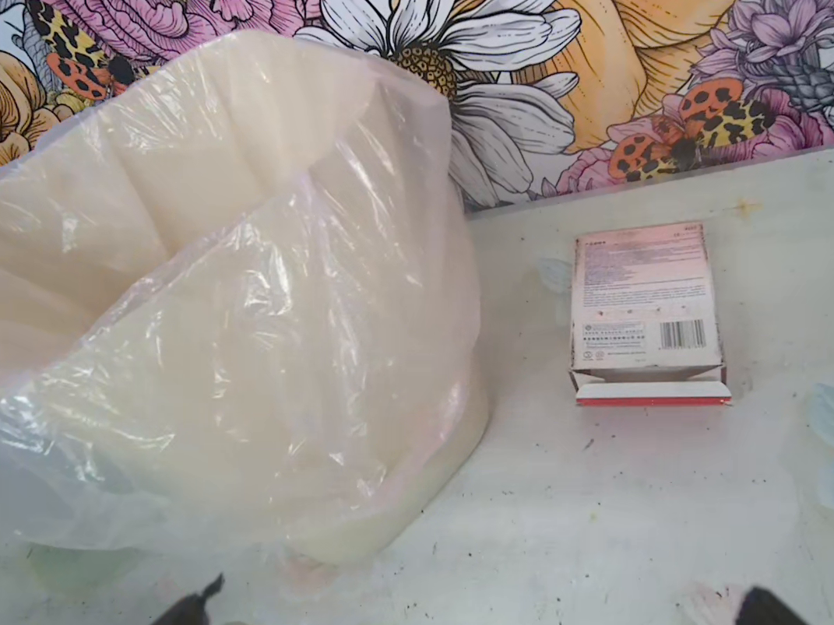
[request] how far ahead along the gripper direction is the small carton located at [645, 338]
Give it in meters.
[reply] Approximately 0.264 m.
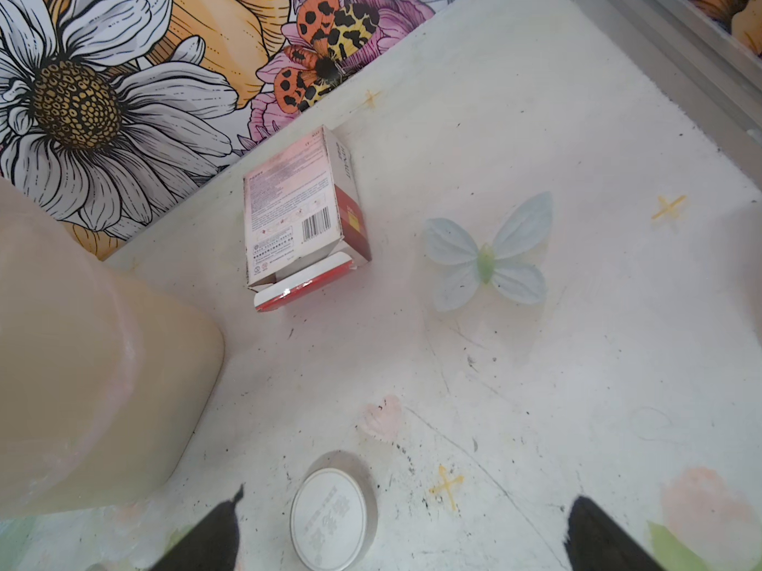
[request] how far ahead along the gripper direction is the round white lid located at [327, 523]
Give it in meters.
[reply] Approximately 0.108 m.
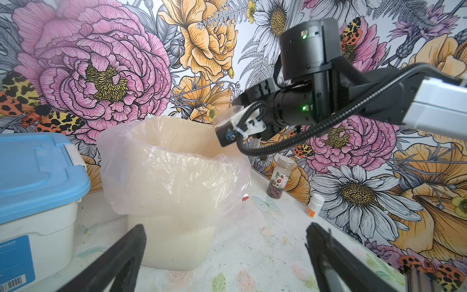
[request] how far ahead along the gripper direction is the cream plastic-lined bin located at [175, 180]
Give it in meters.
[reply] Approximately 0.130 m.
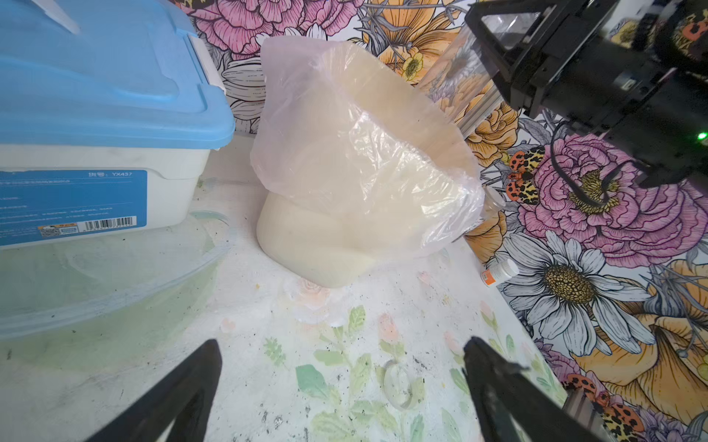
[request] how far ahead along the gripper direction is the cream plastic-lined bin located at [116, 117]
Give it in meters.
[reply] Approximately 0.135 m.
